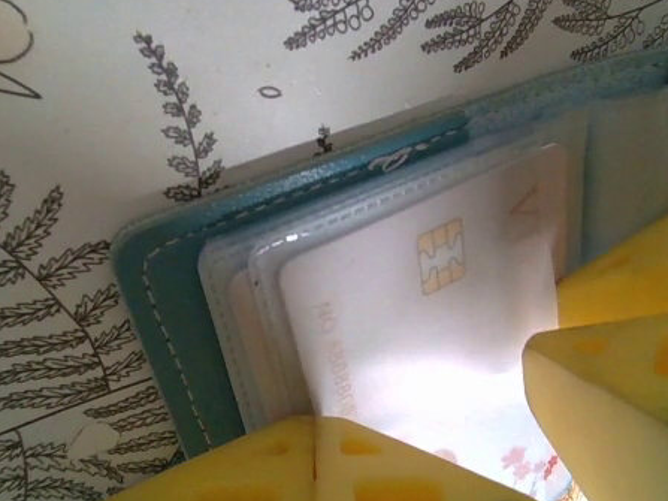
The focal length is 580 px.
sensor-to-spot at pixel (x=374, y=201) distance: 3.4 inches
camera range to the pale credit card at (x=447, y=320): 3.9 inches
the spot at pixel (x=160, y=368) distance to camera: 3.3 inches
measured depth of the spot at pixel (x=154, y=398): 3.5 inches
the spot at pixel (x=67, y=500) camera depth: 3.4 inches
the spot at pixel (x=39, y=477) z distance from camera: 3.3 inches
